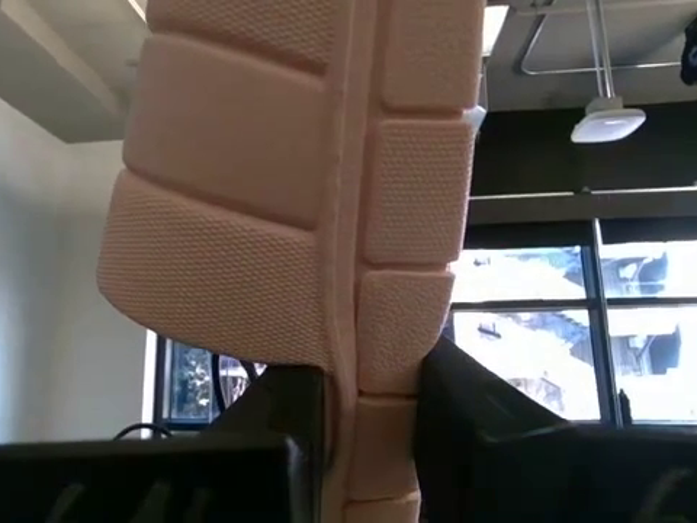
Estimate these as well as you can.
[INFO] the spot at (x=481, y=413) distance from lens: 0.07 metres
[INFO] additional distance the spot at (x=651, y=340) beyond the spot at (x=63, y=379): 0.45 metres
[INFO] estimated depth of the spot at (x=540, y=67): 2.97 metres
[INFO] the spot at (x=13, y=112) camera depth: 2.91 metres
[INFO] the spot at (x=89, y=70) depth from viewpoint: 3.10 metres
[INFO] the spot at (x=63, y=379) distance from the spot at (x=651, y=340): 3.97 metres
